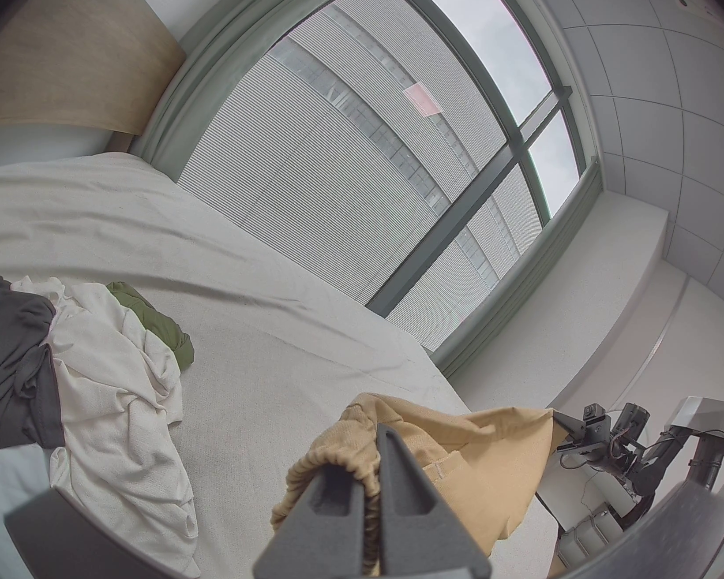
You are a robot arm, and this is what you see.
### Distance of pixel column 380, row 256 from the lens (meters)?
1.450 m

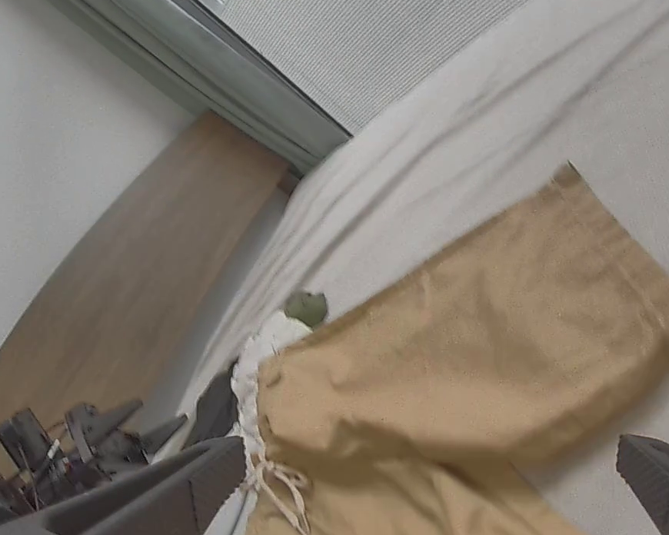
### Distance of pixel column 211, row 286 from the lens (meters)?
1.273 m

